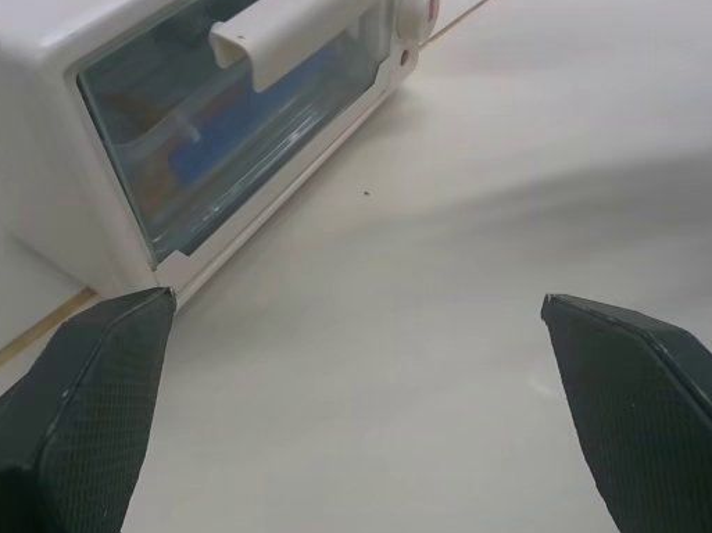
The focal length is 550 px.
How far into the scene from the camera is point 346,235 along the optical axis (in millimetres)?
365

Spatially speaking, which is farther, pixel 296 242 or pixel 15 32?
pixel 296 242

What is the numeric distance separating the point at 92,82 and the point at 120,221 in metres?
0.065

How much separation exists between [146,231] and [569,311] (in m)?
0.214

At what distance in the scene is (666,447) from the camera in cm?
7.0

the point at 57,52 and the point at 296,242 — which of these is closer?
the point at 57,52

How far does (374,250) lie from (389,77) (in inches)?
5.54

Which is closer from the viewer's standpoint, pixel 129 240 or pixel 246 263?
pixel 129 240

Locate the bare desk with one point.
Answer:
[408,300]

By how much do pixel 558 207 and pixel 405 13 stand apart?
168 millimetres

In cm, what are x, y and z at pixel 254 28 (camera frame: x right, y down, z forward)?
(-4.3, -10.0, 22.8)

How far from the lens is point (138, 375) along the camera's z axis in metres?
0.080

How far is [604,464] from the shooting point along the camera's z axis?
0.083 meters

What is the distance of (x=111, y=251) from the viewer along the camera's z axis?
252mm

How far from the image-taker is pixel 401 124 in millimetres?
434

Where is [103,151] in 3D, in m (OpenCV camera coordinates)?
(-0.102, -0.047, 0.216)

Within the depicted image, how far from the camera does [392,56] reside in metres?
0.401

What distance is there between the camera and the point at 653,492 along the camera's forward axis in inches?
2.85
